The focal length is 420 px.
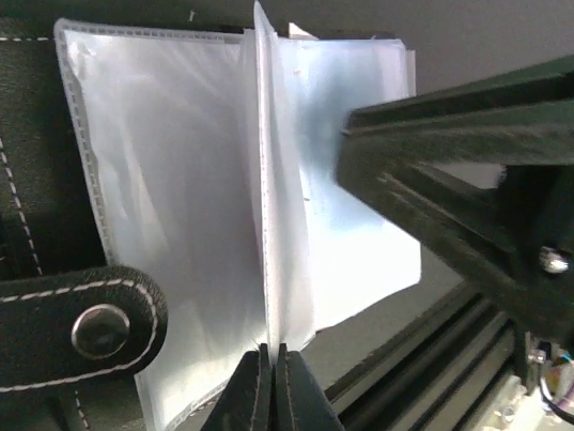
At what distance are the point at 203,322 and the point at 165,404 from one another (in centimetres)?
2.3

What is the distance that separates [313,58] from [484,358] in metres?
0.232

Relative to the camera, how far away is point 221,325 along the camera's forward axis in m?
0.117

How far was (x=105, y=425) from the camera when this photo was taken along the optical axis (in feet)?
0.327

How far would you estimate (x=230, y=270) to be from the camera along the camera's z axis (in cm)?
11.9

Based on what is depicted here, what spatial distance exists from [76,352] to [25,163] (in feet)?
0.132

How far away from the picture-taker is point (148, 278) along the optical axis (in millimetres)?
78

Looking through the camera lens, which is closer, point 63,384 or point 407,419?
point 63,384

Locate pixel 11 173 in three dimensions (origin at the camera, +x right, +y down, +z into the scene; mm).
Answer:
(-55, -8, 82)

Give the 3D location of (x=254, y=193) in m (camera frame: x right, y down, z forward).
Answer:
(-0.009, -0.006, 0.121)

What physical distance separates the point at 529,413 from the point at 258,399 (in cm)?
35.5

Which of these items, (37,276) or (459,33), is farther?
(459,33)

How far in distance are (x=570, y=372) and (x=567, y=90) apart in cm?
40.6

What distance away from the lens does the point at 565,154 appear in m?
0.096

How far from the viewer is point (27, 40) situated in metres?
0.085

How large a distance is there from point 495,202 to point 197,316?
0.098 meters

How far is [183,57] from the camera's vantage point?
0.105 meters

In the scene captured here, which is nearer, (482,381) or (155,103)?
(155,103)

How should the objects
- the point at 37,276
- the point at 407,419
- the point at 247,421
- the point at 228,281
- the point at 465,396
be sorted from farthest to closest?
the point at 465,396 > the point at 407,419 > the point at 228,281 > the point at 37,276 > the point at 247,421

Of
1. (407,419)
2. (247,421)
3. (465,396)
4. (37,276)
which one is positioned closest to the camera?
(247,421)

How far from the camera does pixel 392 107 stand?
0.134 metres

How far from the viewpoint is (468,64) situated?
0.235m

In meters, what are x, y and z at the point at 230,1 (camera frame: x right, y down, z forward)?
(-0.016, -0.061, 0.121)
